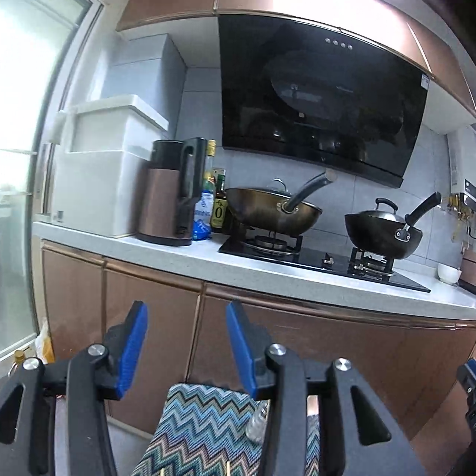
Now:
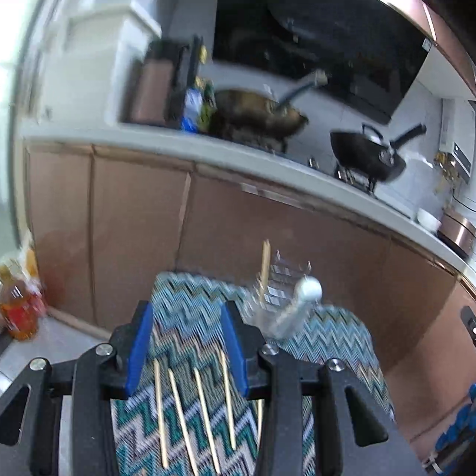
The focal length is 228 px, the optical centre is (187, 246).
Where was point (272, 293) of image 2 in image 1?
hidden
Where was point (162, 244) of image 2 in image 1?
[174, 356]
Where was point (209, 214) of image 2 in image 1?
[219, 330]
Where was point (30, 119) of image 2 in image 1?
[44, 217]
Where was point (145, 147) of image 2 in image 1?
[153, 264]
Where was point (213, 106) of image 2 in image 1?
[226, 201]
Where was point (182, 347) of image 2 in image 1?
[188, 458]
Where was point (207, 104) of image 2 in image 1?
[220, 197]
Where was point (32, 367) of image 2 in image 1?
on the gripper
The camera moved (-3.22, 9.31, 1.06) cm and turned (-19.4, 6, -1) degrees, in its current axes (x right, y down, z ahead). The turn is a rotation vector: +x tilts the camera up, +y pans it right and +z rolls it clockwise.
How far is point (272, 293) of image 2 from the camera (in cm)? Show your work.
Same point in image 1: hidden, so can't triangulate
Depth by eye ≈ 43.0 cm
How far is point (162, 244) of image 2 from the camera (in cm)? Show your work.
Same point in image 1: (174, 356)
Lens distortion: too large to triangulate
Depth by eye ≈ 58.5 cm
